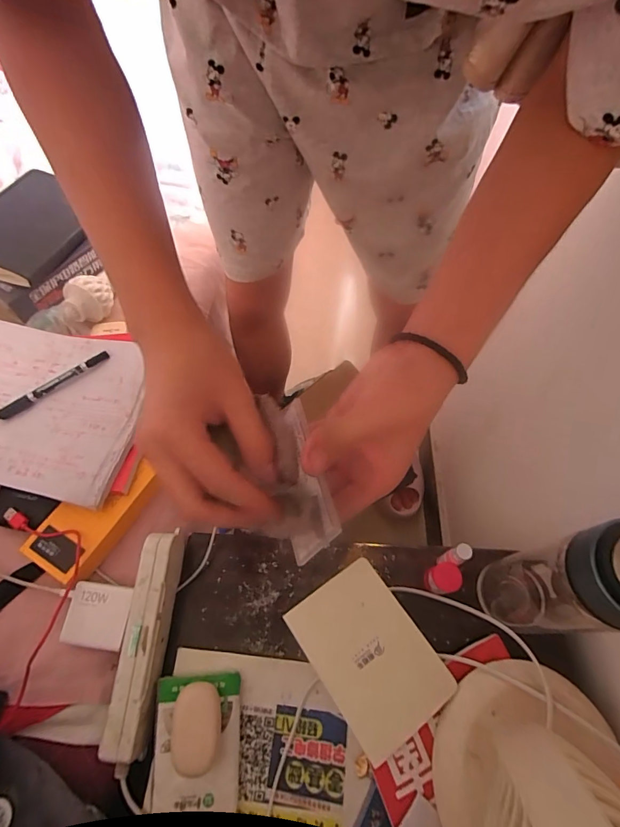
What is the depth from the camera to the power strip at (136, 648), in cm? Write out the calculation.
Opposite edges: (170, 533), (119, 765)
Physical span parallel to the image plane ≈ 23.1 cm
Span in pixels = sqrt((170 - 119)^2 + (765 - 533)^2) = 238 px
Focal length ≈ 410 px
Distance = focal length * physical span / span in pixels = 410 * 23.1 / 238 = 39.8 cm
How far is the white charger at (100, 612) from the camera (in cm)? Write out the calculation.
Opposite edges: (103, 584), (89, 648)
Physical span parallel to the image plane ≈ 6.6 cm
Span in pixels = sqrt((103 - 89)^2 + (648 - 584)^2) = 66 px
Distance = focal length * physical span / span in pixels = 410 * 6.6 / 66 = 41.0 cm
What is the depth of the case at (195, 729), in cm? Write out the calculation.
Opposite edges: (199, 681), (192, 777)
Physical span parallel to the image plane ≈ 8.5 cm
Span in pixels = sqrt((199 - 192)^2 + (777 - 681)^2) = 96 px
Distance = focal length * physical span / span in pixels = 410 * 8.5 / 96 = 36.3 cm
